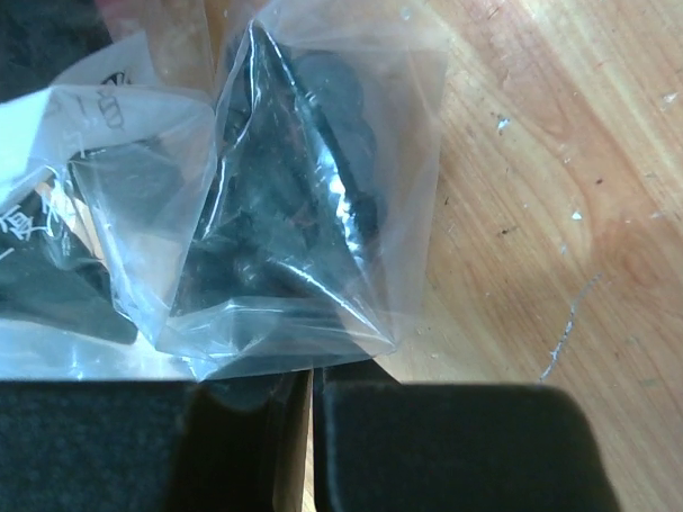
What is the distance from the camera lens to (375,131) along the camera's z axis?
0.123 meters

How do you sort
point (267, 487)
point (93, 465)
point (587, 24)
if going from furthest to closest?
point (587, 24) > point (267, 487) > point (93, 465)

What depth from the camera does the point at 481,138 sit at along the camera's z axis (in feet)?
0.380

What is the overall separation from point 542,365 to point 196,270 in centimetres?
10.1

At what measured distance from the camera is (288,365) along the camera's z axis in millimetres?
89

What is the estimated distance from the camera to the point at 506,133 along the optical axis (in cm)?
11.2

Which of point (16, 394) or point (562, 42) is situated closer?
point (16, 394)

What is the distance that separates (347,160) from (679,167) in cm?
7.6

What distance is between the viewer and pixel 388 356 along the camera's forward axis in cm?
15.5

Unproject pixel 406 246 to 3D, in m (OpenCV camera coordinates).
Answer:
(0.020, -0.003, 0.132)

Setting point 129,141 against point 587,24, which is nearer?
point 587,24

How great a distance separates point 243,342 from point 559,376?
0.088 metres

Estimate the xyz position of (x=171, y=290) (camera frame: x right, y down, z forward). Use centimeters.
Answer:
(-4.6, 0.9, 11.7)

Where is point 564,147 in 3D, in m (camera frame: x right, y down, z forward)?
(0.054, -0.026, 0.106)

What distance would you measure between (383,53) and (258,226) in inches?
2.33

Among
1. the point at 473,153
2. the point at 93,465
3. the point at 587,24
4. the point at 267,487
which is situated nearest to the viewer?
the point at 93,465

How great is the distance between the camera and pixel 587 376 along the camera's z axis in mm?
120

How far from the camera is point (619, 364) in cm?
11.5

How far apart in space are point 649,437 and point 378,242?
0.088 meters

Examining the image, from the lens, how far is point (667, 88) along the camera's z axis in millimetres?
92

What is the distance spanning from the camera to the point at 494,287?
0.127m

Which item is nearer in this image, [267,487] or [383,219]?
[267,487]

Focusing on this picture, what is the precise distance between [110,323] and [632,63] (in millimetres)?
144
